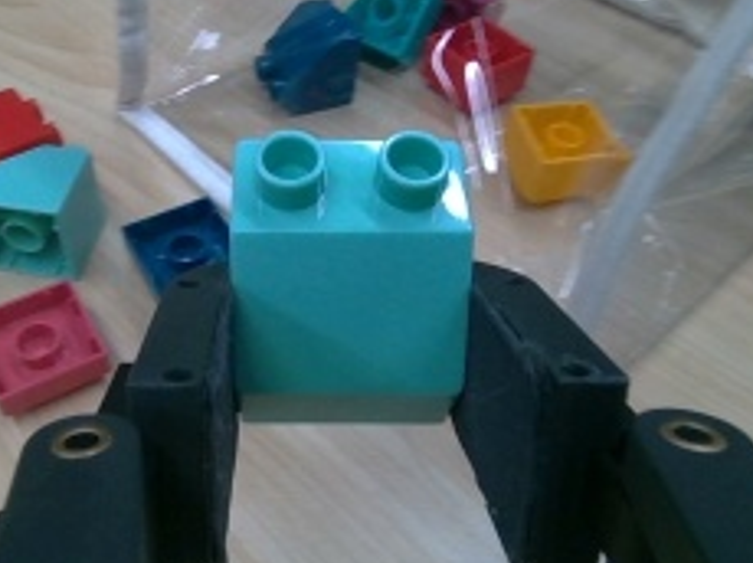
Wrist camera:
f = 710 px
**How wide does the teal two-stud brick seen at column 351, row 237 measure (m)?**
0.031

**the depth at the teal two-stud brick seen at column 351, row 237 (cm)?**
9.3

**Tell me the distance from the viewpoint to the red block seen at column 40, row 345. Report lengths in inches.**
8.1

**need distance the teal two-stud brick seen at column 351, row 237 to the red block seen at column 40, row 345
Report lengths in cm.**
13.9

